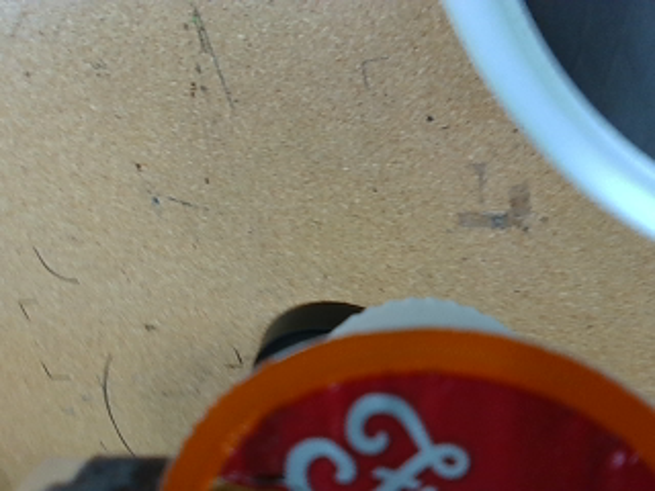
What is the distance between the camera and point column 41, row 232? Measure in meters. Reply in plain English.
The depth of point column 41, row 232 is 0.461 m.

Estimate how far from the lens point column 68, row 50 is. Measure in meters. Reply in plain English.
The photo places point column 68, row 50 at a depth of 0.379 m.

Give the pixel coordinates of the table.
column 185, row 185

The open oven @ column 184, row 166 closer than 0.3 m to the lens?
This photo doesn't show any open oven.

